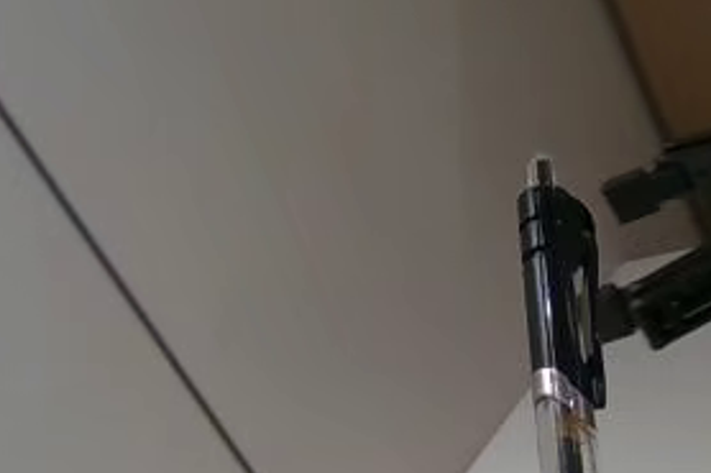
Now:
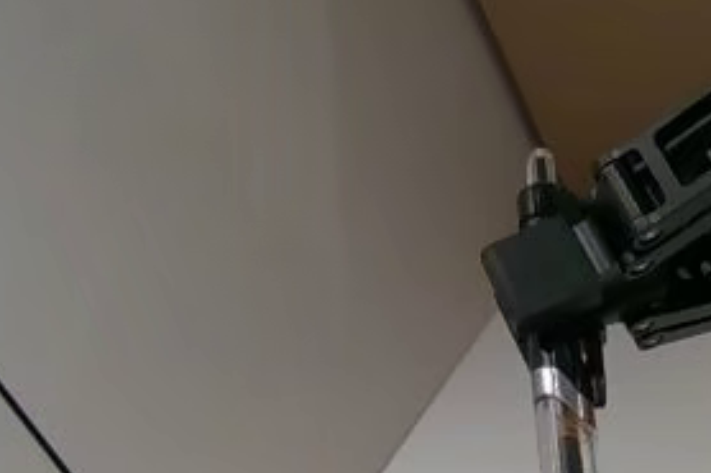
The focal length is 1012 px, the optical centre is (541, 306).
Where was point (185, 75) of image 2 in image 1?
[323, 48]
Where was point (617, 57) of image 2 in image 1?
out of view
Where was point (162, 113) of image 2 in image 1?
[301, 84]
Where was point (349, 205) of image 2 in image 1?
[472, 174]
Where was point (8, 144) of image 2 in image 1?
[165, 112]
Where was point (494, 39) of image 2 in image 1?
[616, 13]
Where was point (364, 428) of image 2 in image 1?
[481, 388]
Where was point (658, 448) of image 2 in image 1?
out of view
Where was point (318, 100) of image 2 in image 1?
[445, 73]
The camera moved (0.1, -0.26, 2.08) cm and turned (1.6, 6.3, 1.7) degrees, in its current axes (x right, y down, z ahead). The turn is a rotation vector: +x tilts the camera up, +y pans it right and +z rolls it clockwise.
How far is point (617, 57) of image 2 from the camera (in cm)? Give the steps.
In image 1: out of view, so can't triangulate
Depth by eye ≈ 85.9 cm
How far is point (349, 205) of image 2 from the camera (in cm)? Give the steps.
In image 1: (472, 174)
Lens distortion: small
Without the rotation = (472, 174) rotated by (-1.6, -6.3, -1.7) degrees = (356, 205)
Shift in x = 356 - 349 = 7 px, too small to triangulate
Depth by eye ≈ 72.6 cm
